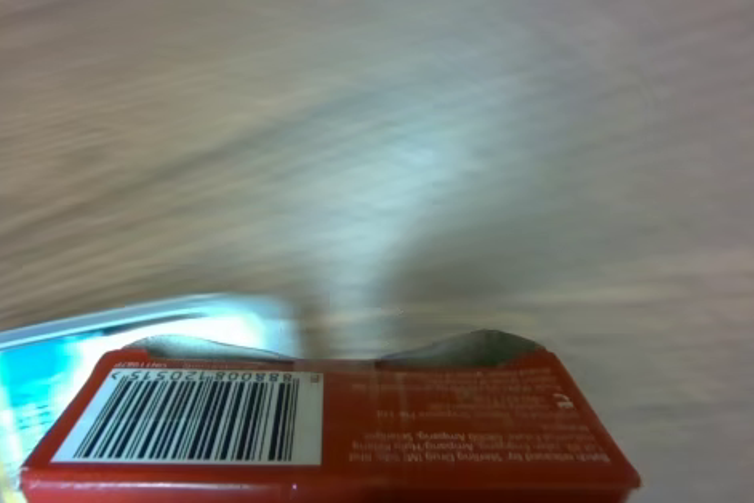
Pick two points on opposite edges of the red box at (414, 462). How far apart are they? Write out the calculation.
Actual size ~ 7.0 cm
Edges: (28, 462), (626, 462)
Size in the image = 626 - 28 = 598 px
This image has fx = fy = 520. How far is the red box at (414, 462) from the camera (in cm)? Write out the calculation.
Depth = focal length * actual size / size in the image = 520 * 7.0 / 598 = 6.1 cm
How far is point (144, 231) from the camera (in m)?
0.309
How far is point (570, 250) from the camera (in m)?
0.267
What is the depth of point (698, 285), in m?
0.257
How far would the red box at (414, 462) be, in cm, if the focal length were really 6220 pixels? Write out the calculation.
Depth = focal length * actual size / size in the image = 6220 * 7.0 / 598 = 72.8 cm
